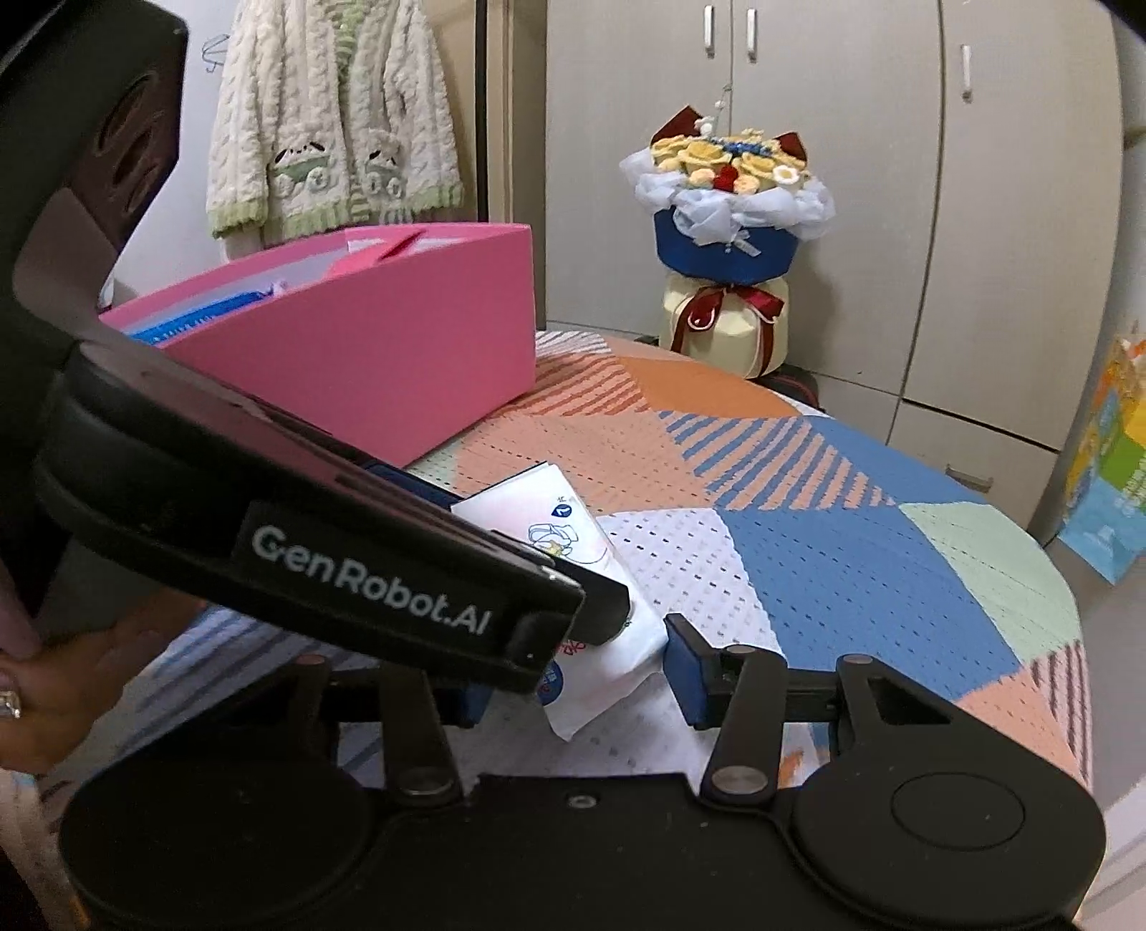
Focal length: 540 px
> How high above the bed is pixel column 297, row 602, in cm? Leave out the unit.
9.4
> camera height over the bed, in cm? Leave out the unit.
13.9
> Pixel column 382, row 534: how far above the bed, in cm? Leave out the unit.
9.9
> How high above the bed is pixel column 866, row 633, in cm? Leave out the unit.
0.0
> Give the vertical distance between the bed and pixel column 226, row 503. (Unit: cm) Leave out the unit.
10.8
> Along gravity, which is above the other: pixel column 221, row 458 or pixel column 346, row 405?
pixel column 221, row 458
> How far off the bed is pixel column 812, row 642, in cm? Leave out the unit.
0.0
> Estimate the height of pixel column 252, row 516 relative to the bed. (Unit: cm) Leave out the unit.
10.6
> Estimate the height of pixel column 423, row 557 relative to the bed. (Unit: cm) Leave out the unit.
9.5
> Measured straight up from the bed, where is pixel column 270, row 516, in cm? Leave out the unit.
10.5
